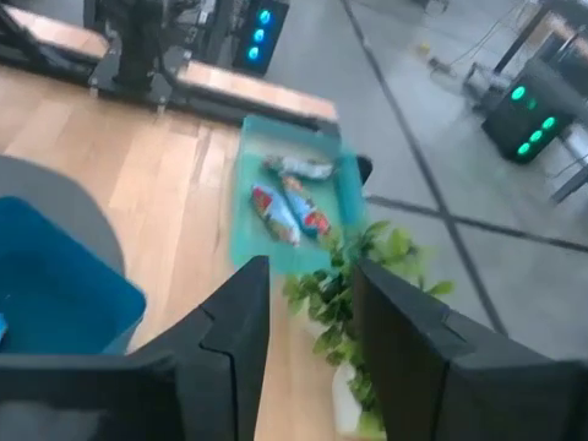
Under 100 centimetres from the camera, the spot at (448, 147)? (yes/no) no
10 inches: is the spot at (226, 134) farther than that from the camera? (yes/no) yes
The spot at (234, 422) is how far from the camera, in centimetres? It's about 7.0 centimetres away.
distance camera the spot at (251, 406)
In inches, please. Close to 3.3 inches.
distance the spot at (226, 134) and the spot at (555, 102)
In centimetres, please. 327.1 centimetres or so.
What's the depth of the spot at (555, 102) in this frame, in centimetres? 306.7 centimetres.
